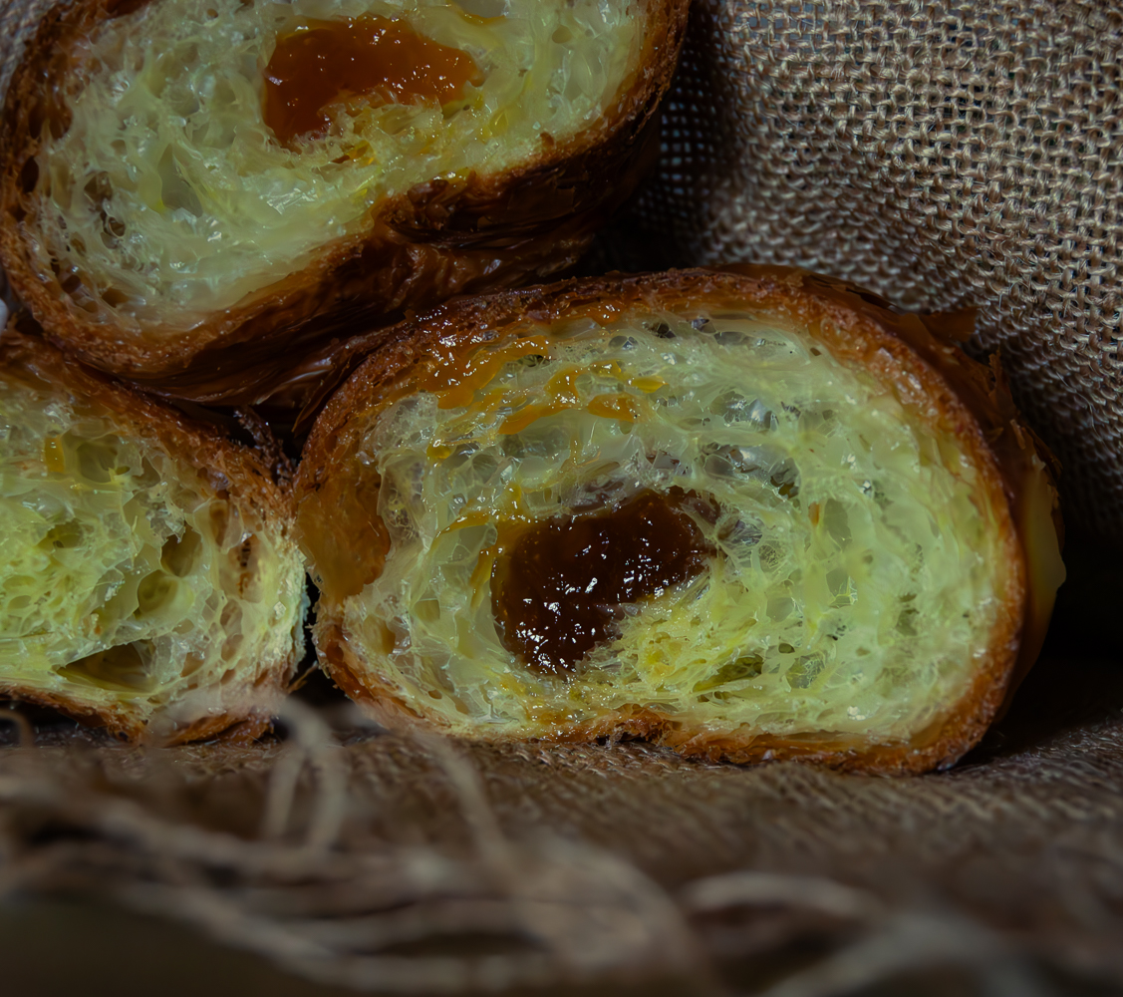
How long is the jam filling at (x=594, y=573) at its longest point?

Around 0.025 m.

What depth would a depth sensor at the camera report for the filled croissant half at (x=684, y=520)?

Around 0.125 m.

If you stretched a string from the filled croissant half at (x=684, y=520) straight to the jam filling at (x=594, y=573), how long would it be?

Around 0.010 m.

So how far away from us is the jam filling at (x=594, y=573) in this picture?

Around 0.126 m.

